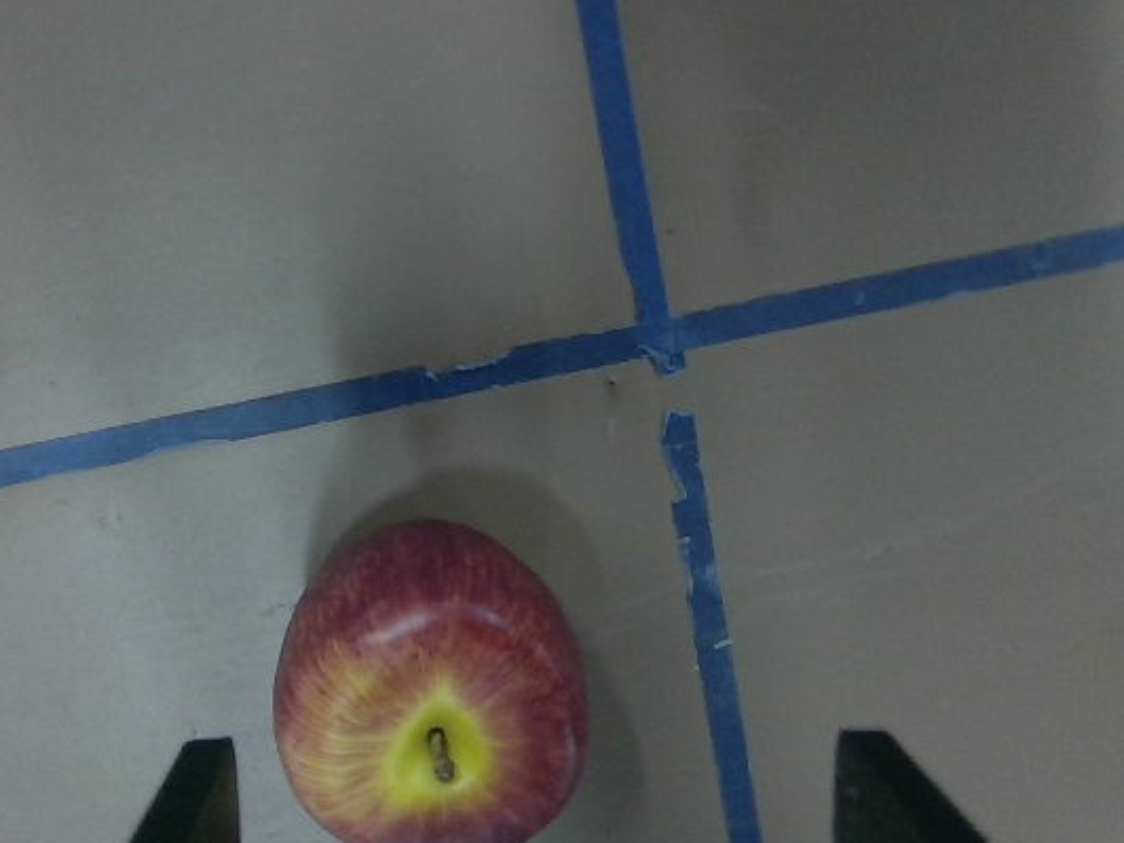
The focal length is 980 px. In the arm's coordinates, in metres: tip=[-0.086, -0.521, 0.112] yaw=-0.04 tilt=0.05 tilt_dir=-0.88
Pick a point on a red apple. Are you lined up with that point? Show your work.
Red apple: at (432, 727)
Spot straight below the gripper: (505, 637)
Error right in the picture ≈ -0.016 m
Error up in the picture ≈ -0.020 m
Picture right, in the arm's axes = (cos(yaw), sin(yaw)) = (cos(-0.04), sin(-0.04)) = (0.999, -0.040)
Picture up, in the arm's axes = (-sin(yaw), cos(yaw)) = (0.040, 0.999)
Move = error right × picture right + error up × picture up = -0.016 × (0.999, -0.040) + (-0.020) × (0.040, 0.999) = (-0.017, -0.019) m
Target = tip + move = (-0.086, -0.521) + (-0.017, -0.019) = (-0.103, -0.540) m
Length of the move = √((-0.017)² + (-0.019)²) = 0.025 m
Lined up (within 0.02 m)? 0.025 ≥ 0.02, so no
